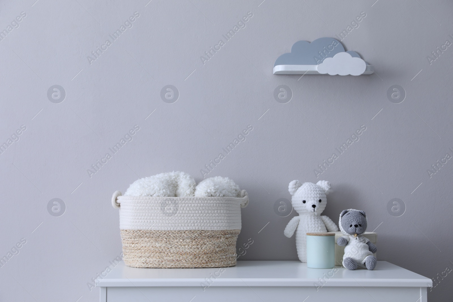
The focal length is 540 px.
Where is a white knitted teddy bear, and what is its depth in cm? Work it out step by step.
Pixel: (308, 212)
Edge pixels: (302, 261), (311, 183)
Span in the image = √((311 − 302)² + (261 − 183)²) = 79 px
Physical span ≈ 23.6 cm
Distance from the camera = focal length × physical span / span in the image = 540 × 23.6 / 79 = 161.3 cm
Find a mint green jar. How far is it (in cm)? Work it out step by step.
Pixel: (320, 250)
Edge pixels: (320, 233), (320, 268)
Span in the image = 268 − 233 = 35 px
Physical span ≈ 9.6 cm
Distance from the camera = focal length × physical span / span in the image = 540 × 9.6 / 35 = 148.1 cm
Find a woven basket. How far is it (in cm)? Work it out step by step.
Pixel: (180, 230)
Edge pixels: (121, 230), (239, 230)
Span in the image = 239 − 121 = 118 px
Physical span ≈ 32.5 cm
Distance from the camera = focal length × physical span / span in the image = 540 × 32.5 / 118 = 148.7 cm
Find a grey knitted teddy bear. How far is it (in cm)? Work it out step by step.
Pixel: (356, 241)
Edge pixels: (348, 209), (362, 267)
Span in the image = √((362 − 348)² + (267 − 209)²) = 60 px
Physical span ≈ 16.4 cm
Distance from the camera = focal length × physical span / span in the image = 540 × 16.4 / 60 = 147.6 cm
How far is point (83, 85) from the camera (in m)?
1.666
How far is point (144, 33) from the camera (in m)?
1.679
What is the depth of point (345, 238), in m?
1.503
